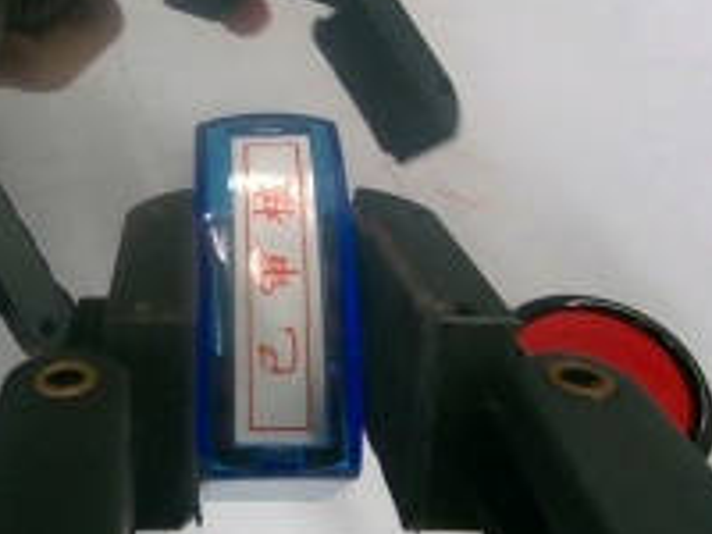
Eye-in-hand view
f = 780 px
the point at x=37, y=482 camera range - 6 cm
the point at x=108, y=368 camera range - 7 cm
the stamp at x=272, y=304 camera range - 9 cm
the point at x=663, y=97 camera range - 36 cm
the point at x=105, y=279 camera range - 29 cm
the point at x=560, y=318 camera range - 28 cm
